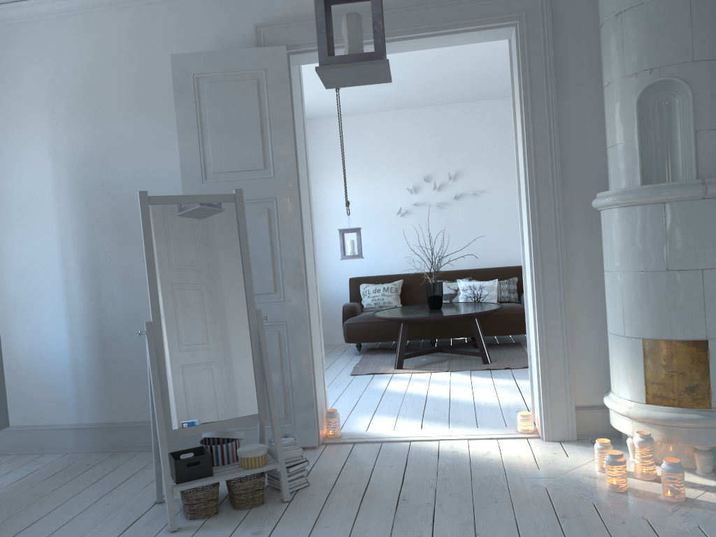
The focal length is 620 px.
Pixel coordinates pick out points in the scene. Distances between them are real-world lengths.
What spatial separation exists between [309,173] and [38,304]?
76.0 inches

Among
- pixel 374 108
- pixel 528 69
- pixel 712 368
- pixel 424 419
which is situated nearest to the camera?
pixel 712 368

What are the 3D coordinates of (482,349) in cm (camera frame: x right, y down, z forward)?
(117, 65, 581)

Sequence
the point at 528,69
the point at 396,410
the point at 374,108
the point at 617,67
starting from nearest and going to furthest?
the point at 617,67 < the point at 528,69 < the point at 396,410 < the point at 374,108

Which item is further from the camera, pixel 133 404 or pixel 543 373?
pixel 133 404

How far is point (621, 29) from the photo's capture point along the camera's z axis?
2944 mm

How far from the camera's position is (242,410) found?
296 cm

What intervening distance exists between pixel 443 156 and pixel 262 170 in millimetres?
4248

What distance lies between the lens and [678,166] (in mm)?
2909

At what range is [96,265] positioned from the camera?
153 inches

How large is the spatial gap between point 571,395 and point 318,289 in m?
1.63

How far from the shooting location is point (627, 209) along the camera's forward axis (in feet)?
9.64

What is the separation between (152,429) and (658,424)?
236cm

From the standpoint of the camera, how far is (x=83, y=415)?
3968 millimetres

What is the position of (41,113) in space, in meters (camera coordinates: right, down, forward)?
(-1.99, -1.04, 3.89)

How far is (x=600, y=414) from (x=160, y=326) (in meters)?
2.41

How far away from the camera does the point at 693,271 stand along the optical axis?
2775 millimetres

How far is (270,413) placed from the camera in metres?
2.97

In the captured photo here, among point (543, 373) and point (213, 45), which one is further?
point (213, 45)

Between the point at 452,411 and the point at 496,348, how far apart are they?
2.48m

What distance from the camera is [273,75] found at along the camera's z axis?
11.6ft

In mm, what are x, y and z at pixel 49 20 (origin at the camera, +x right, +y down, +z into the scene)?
(-1912, -1610, 3850)

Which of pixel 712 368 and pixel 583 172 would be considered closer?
pixel 712 368
